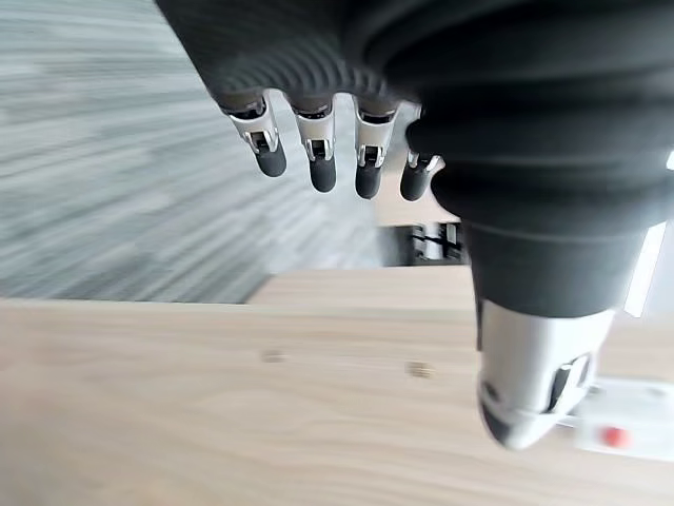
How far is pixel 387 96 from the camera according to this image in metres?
0.068

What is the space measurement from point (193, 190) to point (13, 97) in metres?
0.375

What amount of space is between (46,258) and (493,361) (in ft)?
2.509

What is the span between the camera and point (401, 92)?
0.059 metres

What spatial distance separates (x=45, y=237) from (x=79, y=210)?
8.1cm

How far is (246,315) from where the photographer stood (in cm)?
21.0

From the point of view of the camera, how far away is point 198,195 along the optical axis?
2.944 ft

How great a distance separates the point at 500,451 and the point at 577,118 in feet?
0.562

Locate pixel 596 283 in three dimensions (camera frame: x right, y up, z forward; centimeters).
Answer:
(3.9, -0.2, 5.1)

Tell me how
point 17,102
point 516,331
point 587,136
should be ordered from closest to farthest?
point 587,136 < point 516,331 < point 17,102

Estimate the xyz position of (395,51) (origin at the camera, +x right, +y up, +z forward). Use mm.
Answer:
(8, 35, 52)

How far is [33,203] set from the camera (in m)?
0.573

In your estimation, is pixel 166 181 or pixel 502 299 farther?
pixel 166 181

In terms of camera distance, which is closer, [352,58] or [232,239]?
[352,58]

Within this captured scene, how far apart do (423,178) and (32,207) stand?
2.343ft

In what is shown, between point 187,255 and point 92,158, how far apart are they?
0.938ft

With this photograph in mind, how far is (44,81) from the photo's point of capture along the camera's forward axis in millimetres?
603

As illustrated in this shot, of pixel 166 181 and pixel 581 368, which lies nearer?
pixel 581 368

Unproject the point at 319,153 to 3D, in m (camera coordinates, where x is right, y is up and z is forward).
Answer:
(-0.014, 0.062, 0.173)

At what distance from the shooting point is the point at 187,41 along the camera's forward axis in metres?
0.069

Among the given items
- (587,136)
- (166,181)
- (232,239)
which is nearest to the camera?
(587,136)

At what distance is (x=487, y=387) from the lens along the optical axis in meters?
0.082

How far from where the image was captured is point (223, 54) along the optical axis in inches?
2.66
